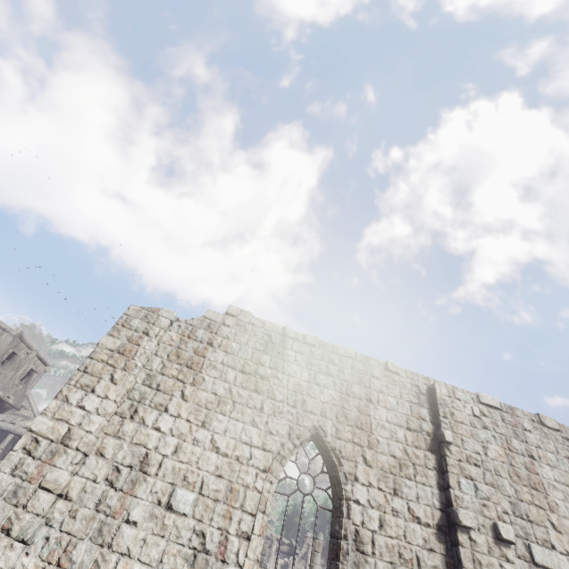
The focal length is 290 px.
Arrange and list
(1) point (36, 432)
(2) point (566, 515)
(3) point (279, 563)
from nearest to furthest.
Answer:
1. (1) point (36, 432)
2. (2) point (566, 515)
3. (3) point (279, 563)

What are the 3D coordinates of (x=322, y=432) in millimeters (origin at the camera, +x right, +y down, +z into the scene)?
(994, 4019, 7550)

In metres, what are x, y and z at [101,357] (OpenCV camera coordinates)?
(-4.68, 1.94, 7.28)

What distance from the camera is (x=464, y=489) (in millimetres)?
7036

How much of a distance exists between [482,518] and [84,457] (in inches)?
361

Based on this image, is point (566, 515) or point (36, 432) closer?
point (36, 432)

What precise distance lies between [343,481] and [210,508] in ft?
10.3

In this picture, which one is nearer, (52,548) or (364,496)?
(52,548)

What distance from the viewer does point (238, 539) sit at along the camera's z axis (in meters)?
5.83

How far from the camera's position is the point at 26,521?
202 inches

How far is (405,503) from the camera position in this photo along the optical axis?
683 centimetres

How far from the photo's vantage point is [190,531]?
18.9 feet

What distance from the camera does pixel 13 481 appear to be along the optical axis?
543cm

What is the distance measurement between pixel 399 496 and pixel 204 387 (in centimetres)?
557

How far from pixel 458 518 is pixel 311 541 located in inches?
1194

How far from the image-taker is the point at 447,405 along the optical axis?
28.1 ft

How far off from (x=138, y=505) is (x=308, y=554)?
28962 mm

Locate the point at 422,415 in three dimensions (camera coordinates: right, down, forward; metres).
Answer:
(4.07, 3.97, 8.41)

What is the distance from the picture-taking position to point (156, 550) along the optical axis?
17.9 feet

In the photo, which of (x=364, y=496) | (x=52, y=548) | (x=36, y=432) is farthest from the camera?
(x=364, y=496)

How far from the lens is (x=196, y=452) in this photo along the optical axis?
6.65 meters

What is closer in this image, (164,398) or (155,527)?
(155,527)

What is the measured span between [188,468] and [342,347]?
5.45m
